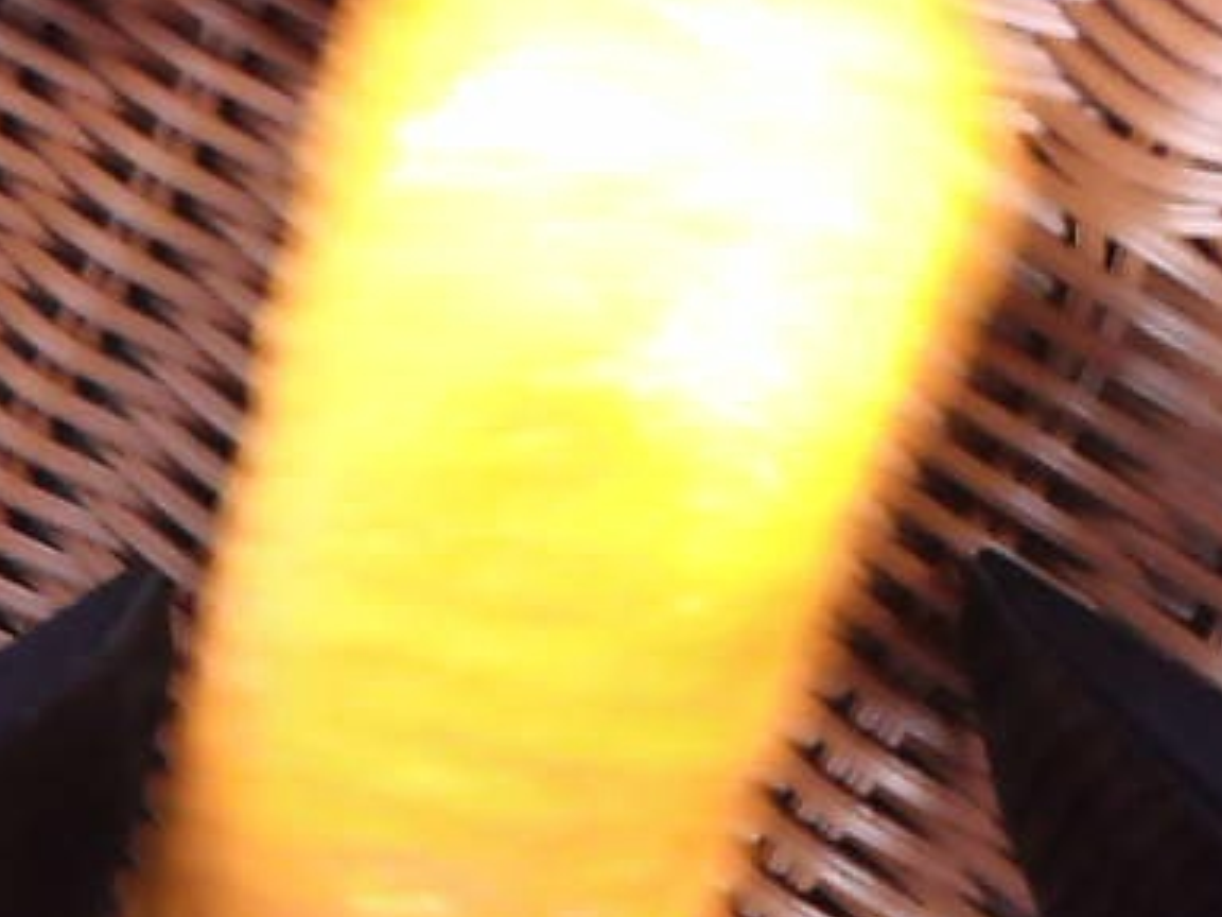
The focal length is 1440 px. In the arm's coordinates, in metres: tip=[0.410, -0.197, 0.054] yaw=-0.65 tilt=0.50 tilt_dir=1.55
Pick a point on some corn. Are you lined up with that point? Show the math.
Corn: at (593, 444)
Going straight down, the gripper lands at: (583, 597)
Error right in the picture ≈ 0.011 m
Error up in the picture ≈ 0.016 m
Picture right, in the arm's axes = (cos(yaw), sin(yaw)) = (cos(-0.65), sin(-0.65)) = (0.796, -0.605)
Picture up, in the arm's axes = (-sin(yaw), cos(yaw)) = (0.605, 0.796)
Move = error right × picture right + error up × picture up = 0.011 × (0.796, -0.605) + 0.016 × (0.605, 0.796) = (0.018, 0.006) m
New position = tip + move = (0.410, -0.197) + (0.018, 0.006) = (0.428, -0.191) m
Distance to move = √(0.018² + 0.006²) = 0.019 m
Lined up (within 0.02 m)? 0.019 < 0.02, so yes
